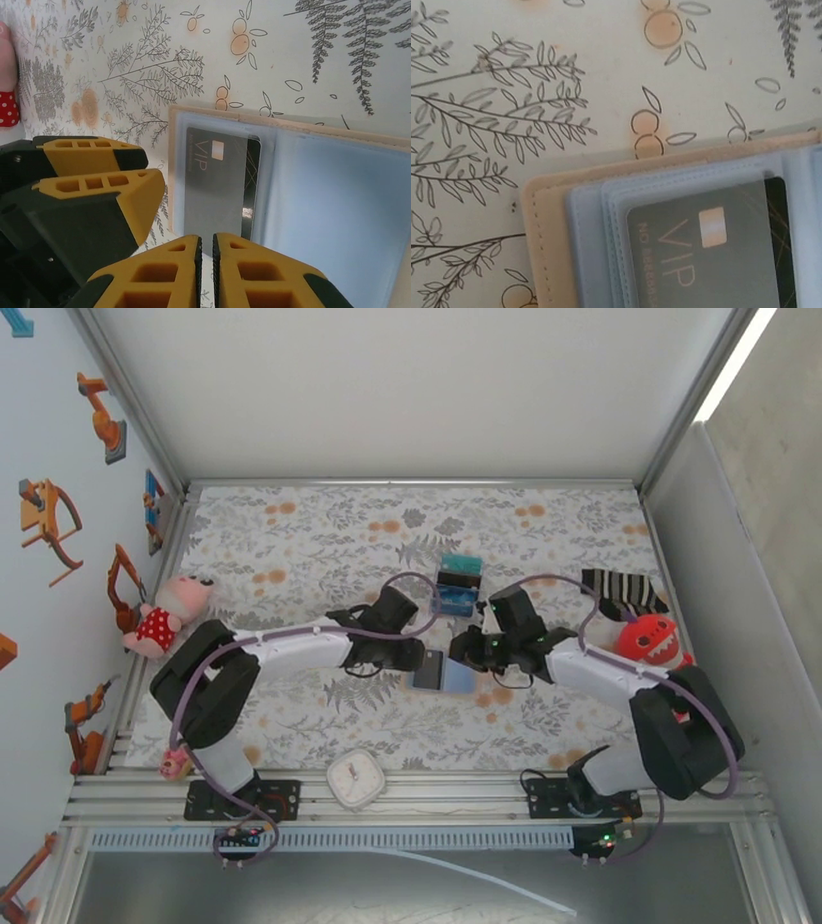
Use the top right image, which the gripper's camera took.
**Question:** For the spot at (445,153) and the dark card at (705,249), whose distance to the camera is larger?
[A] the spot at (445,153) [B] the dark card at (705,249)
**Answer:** [B]

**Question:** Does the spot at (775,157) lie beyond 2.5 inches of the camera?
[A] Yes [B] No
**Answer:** [A]

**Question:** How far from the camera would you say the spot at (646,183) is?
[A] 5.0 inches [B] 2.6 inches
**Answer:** [A]

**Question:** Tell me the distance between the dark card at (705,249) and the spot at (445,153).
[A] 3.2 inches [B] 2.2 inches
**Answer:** [A]

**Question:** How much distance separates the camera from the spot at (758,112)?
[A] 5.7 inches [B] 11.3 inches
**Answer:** [A]

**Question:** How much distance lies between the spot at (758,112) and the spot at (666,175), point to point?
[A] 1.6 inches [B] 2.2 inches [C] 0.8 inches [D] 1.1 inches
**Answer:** [A]

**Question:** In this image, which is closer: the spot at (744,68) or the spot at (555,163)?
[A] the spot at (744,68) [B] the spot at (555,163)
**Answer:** [B]

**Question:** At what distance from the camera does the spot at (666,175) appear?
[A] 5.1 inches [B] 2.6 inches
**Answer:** [A]

